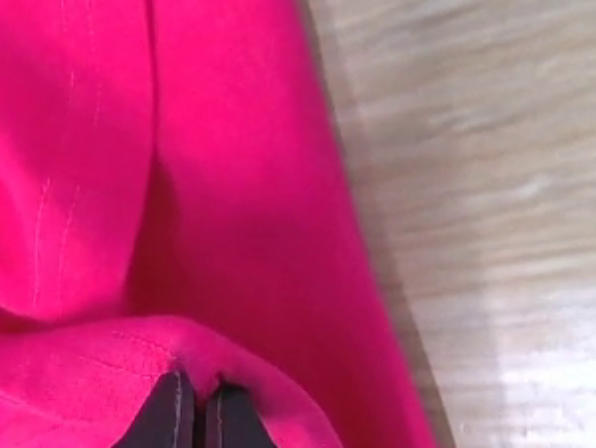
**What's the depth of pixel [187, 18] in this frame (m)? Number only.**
0.177

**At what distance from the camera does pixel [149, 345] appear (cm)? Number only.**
15.9

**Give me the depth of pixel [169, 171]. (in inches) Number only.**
7.3

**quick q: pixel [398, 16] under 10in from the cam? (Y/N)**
Y

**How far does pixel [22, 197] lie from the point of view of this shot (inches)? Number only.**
7.0

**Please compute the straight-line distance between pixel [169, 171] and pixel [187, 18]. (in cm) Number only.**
3.5

